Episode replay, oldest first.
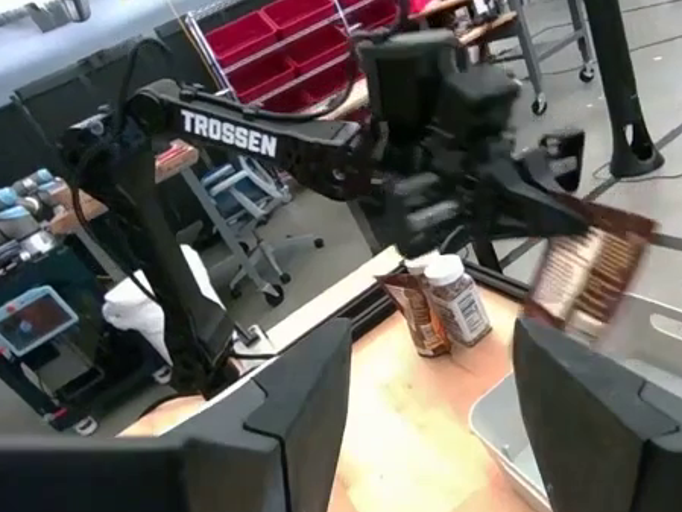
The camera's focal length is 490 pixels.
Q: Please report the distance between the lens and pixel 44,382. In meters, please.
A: Approx. 2.48 m
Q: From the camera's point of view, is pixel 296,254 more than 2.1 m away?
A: Yes
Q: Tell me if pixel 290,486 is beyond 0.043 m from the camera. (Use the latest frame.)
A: Yes
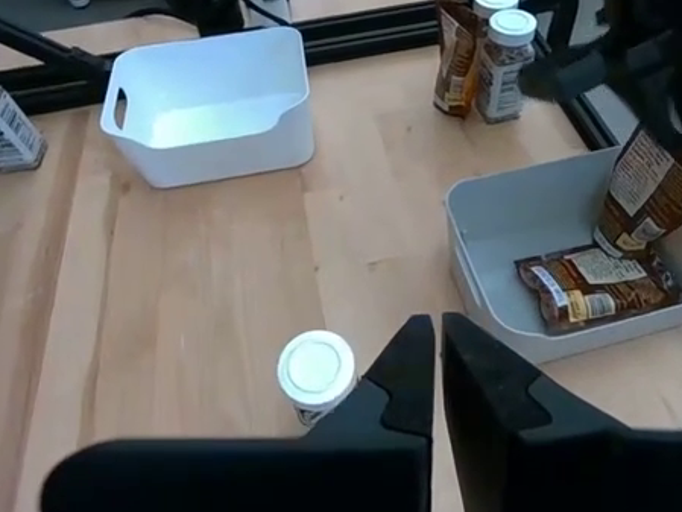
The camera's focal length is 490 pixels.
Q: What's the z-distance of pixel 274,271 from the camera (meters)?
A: Approx. 0.45 m
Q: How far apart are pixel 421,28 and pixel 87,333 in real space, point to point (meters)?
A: Approx. 0.51 m
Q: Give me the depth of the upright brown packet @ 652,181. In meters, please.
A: Approx. 0.35 m
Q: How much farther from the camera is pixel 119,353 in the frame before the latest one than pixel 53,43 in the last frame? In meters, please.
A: 1.98 m
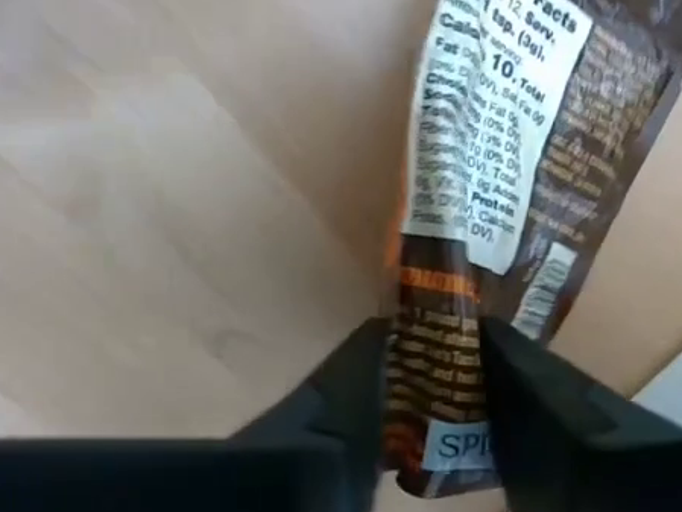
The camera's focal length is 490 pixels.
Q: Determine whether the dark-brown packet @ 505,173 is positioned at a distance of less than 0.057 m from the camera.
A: No
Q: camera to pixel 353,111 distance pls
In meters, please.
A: Approx. 0.12 m
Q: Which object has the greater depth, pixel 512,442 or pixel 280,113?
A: Pixel 280,113
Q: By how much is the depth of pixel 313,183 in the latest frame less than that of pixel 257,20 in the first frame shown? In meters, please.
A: 3.50 m
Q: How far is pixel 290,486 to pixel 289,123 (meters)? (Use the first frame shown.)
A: Approx. 0.43 m
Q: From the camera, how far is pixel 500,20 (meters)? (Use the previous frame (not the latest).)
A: Approx. 0.45 m
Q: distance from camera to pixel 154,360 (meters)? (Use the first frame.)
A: Approx. 2.53 m
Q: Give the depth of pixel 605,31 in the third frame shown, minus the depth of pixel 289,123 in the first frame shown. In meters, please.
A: -0.35 m
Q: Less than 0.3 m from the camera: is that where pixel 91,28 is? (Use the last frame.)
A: Yes
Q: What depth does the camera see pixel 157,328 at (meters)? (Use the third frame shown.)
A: Approx. 0.14 m
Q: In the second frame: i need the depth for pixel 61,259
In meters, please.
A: Approx. 0.49 m
